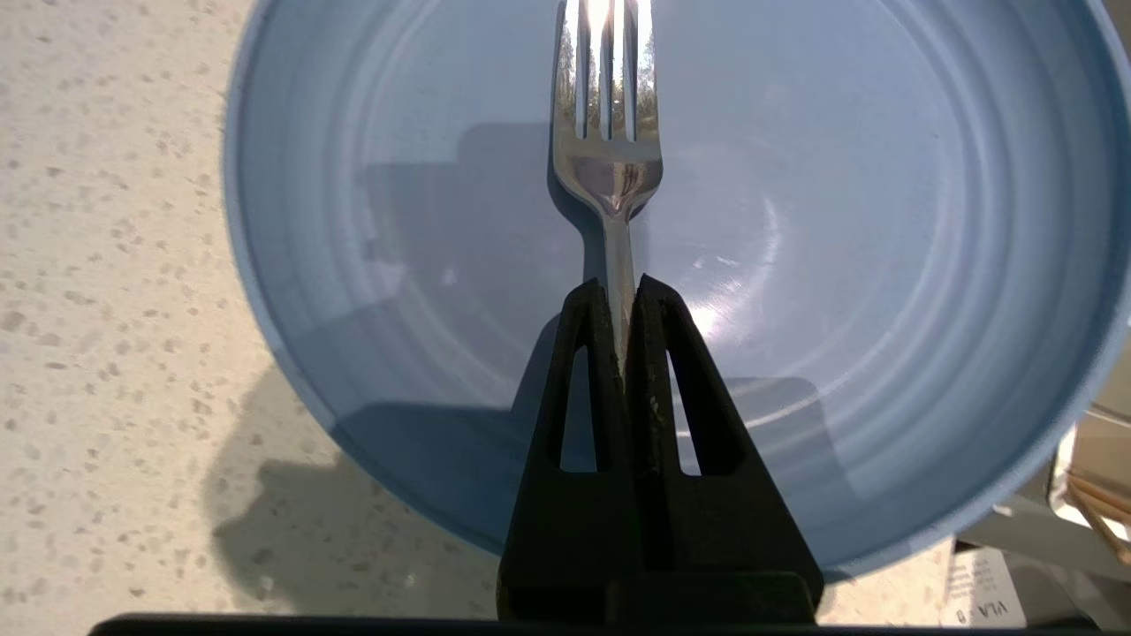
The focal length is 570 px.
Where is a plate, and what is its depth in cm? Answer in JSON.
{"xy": [881, 228], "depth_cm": 14.7}
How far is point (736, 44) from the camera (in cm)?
15.0
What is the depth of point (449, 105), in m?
0.15
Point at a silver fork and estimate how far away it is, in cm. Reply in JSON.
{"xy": [606, 117], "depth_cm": 13.9}
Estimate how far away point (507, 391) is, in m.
0.14
